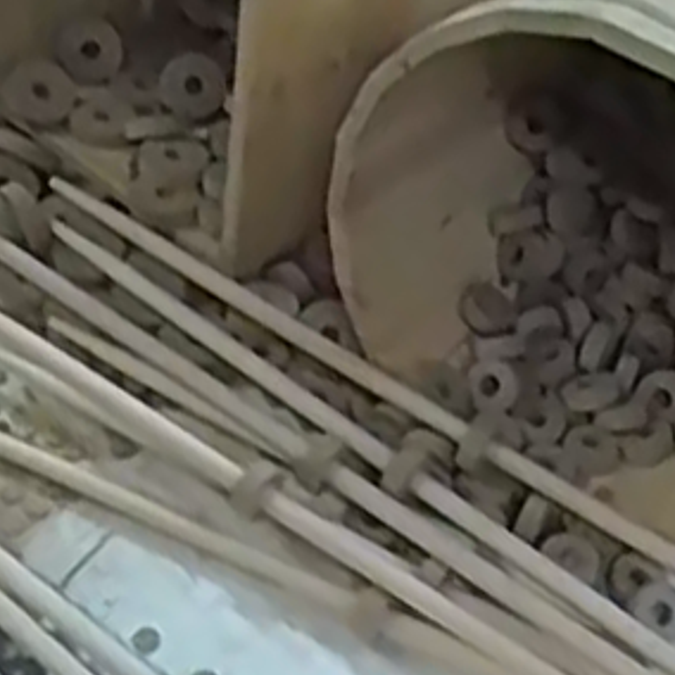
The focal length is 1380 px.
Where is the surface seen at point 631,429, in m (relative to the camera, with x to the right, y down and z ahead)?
(0.132, 0.041, 0.613)

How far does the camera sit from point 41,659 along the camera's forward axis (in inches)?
21.09

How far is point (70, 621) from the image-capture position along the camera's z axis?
0.548 meters

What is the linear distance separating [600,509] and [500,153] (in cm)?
18.2

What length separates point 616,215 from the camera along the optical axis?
65.3cm

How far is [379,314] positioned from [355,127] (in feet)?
0.303

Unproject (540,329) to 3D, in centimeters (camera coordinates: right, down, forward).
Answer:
(9.5, -0.4, 64.0)

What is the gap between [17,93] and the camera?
0.713 metres

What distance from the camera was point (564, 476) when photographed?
60.3cm

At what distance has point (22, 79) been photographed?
0.716 m

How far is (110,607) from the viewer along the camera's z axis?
22.00 inches

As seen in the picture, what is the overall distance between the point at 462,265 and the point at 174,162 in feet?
0.497

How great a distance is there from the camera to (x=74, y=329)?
66.1cm

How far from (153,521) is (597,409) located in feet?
0.669

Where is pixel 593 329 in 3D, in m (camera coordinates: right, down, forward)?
(0.120, -0.004, 0.641)

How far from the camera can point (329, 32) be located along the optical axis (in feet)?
2.005
